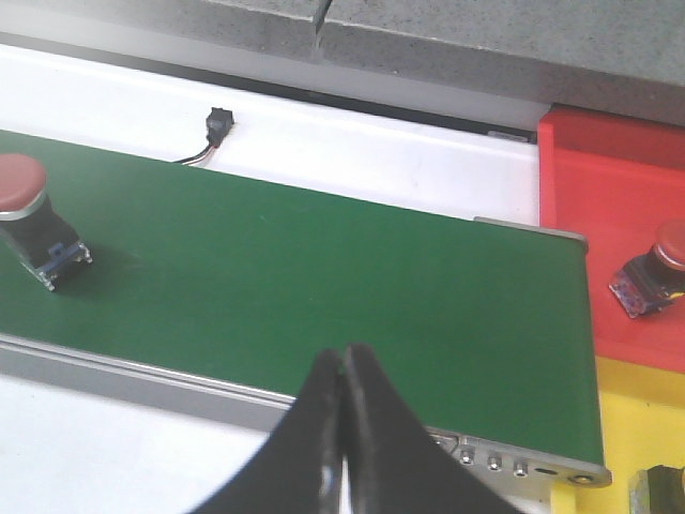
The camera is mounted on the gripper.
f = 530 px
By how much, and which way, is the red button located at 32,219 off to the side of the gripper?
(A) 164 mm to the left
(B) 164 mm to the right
A
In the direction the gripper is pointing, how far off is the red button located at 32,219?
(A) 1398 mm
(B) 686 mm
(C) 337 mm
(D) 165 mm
D
